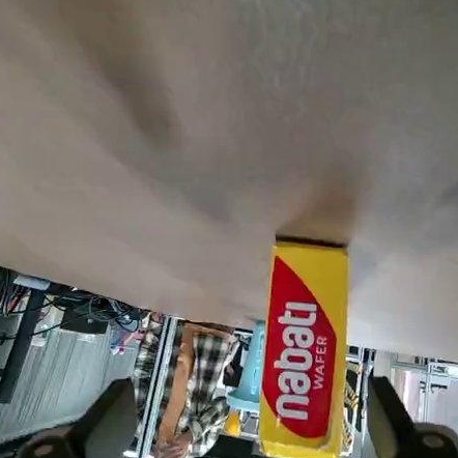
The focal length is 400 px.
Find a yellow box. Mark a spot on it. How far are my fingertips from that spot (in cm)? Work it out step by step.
Where the fingertips would meet: pixel (255, 380), depth ~ 15.6 cm
Yellow box: pixel (302, 399), depth ~ 16.4 cm
Ahead = object depth - fingertip depth = 16.4 - 15.6 = 0.8 cm
Right of the fingertips ~ 1.9 cm
Down from the fingertips ~ 1.1 cm
Total distance = sqrt(ahead**2 + right**2 + down**2) = sqrt(0.8**2 + 1.9**2 + 1.1**2) = 2.3 cm
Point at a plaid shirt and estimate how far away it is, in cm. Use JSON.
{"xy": [205, 413], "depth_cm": 193.1}
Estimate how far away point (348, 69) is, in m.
0.074
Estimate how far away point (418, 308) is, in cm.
34.4
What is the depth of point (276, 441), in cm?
16.1
